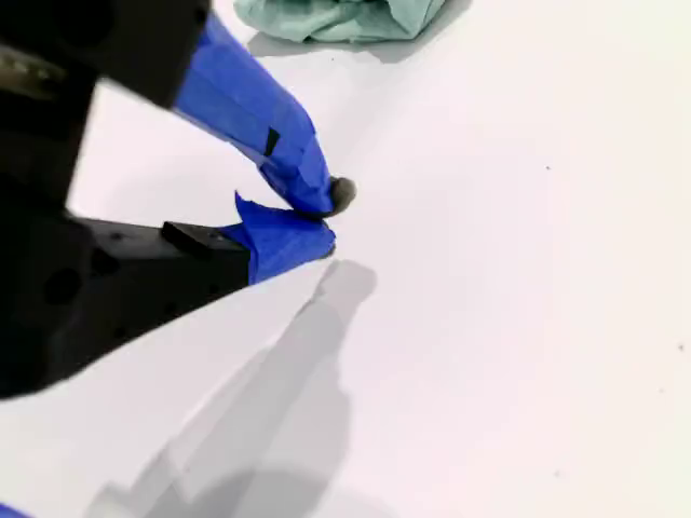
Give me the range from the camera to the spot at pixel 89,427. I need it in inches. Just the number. 5.6
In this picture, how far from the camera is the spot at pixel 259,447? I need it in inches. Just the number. 4.4
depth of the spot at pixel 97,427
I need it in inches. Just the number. 5.5
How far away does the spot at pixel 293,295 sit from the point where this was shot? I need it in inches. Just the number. 5.3
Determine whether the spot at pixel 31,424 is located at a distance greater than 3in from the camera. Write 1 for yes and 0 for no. 1
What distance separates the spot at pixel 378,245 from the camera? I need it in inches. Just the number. 5.2
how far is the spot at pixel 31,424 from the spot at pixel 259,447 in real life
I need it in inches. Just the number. 4.2
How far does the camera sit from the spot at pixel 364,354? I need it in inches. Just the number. 4.4
